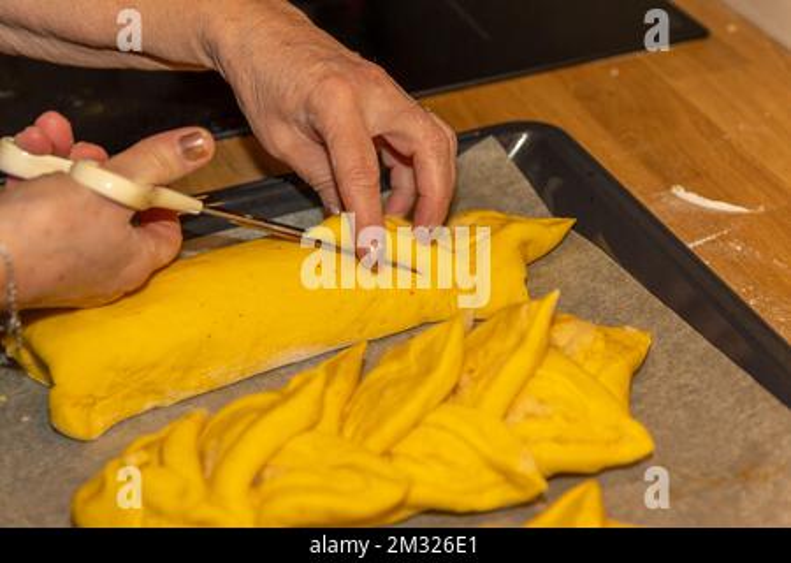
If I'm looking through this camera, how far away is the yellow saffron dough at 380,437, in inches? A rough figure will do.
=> 35 inches
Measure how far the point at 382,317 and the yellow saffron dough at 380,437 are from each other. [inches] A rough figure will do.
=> 5 inches
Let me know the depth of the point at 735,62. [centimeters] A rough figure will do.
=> 124 centimeters
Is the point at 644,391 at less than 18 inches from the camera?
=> No
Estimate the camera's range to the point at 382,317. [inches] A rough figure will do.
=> 39 inches
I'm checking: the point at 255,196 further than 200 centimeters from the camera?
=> No
